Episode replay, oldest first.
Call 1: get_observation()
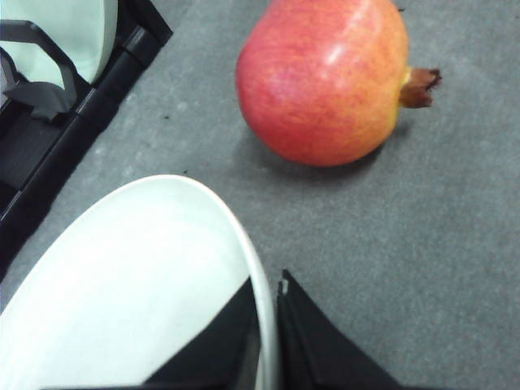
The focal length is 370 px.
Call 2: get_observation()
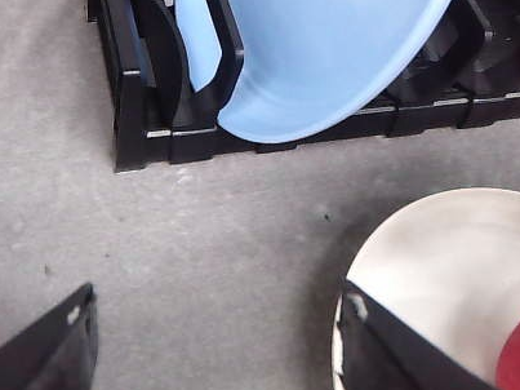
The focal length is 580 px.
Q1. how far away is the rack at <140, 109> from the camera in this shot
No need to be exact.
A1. 265 millimetres

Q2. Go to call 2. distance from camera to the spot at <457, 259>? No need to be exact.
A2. 325 millimetres

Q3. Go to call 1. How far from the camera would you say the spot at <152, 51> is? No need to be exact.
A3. 306 millimetres

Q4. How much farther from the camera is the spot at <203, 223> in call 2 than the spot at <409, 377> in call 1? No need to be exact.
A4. 163 millimetres

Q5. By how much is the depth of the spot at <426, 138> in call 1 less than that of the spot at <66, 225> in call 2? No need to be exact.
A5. 100 millimetres

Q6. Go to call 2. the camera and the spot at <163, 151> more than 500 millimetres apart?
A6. no

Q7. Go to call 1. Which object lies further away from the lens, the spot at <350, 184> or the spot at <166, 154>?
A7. the spot at <166, 154>

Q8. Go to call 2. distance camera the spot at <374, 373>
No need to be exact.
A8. 101 millimetres

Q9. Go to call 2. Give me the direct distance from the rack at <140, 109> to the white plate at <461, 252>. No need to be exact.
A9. 187 millimetres

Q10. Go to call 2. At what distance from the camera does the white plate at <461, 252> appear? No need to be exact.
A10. 326 millimetres

